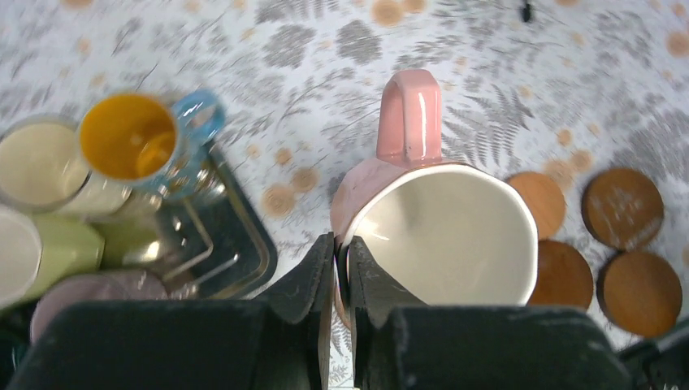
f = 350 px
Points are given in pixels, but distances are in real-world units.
<question>how far away is the spot at pixel 474,30 from the spot at pixel 355,58</question>
<answer>17.1 cm</answer>
<question>camera to the spot at pixel 103,15 distance pls</question>
<answer>42.7 cm</answer>
<question>Distance of the spot at pixel 602,78 from the lens?</question>
<answer>48.4 cm</answer>
<question>Which is further off, the spot at pixel 236,72 or the spot at pixel 441,296?</question>
<answer>The spot at pixel 236,72</answer>
<question>Depth reading at the spot at pixel 175,53?</question>
<answer>43.1 cm</answer>
<question>Compute the norm of the vector from the spot at pixel 236,72 to the spot at pixel 441,296.</question>
<answer>38.4 cm</answer>
<question>The spot at pixel 175,53 and the spot at pixel 602,78: distance?</question>
<answer>57.3 cm</answer>
